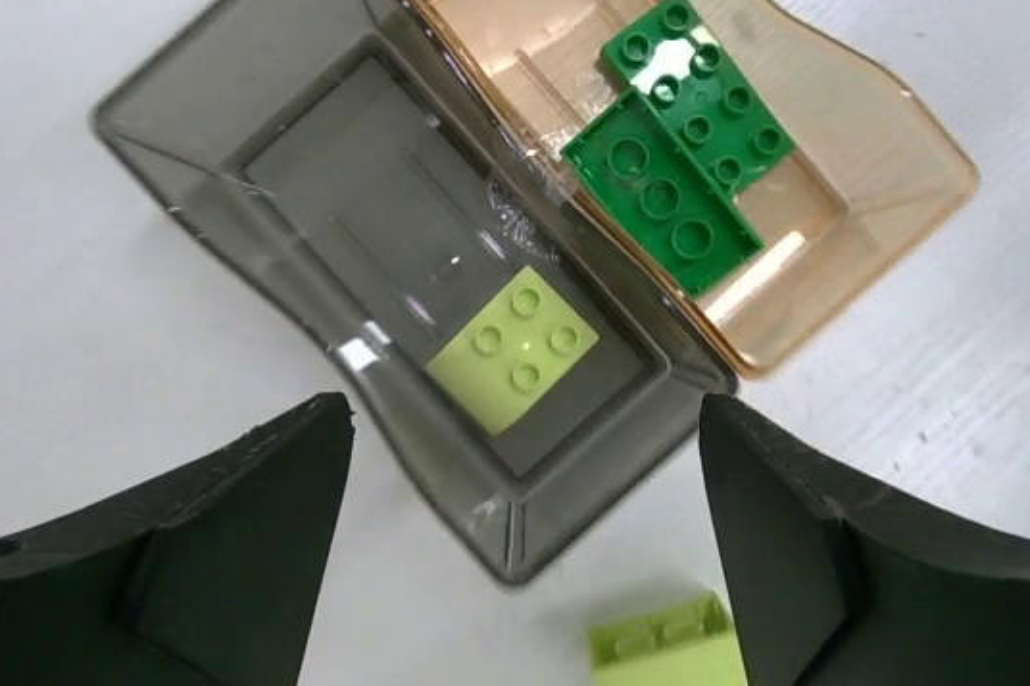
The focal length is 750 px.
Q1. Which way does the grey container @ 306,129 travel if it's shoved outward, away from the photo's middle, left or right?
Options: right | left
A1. left

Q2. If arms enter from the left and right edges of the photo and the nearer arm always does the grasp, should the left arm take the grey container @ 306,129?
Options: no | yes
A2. yes

